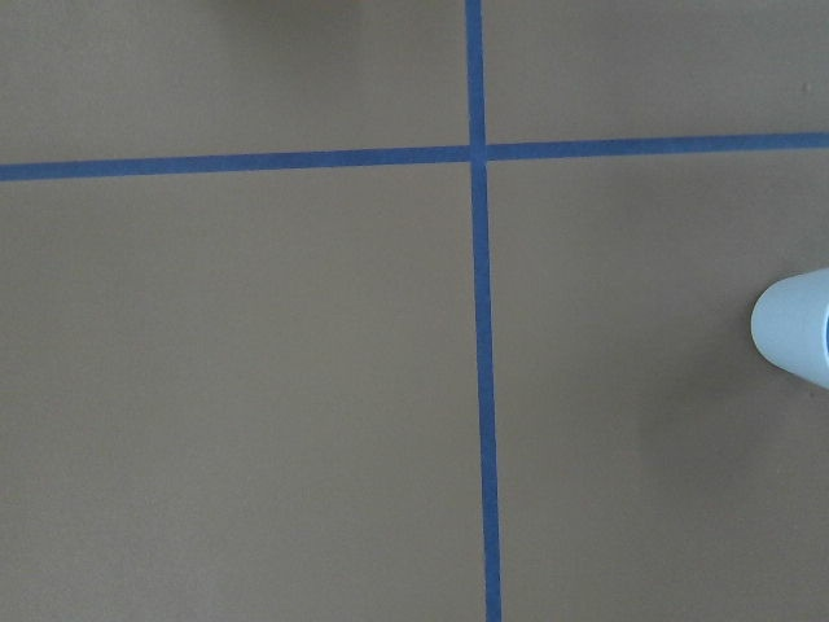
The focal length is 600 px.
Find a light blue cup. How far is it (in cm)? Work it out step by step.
Location: (790, 318)
Opposite edges: (790, 277), (790, 372)
Span in pixels = 372 − 277 = 95 px
Physical span ≈ 5.6 cm
Depth = focal length × physical span ÷ span in pixels = 600 × 5.6 ÷ 95 = 35.4 cm
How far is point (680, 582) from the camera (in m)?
0.390
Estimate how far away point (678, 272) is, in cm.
37.9
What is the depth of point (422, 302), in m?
0.377
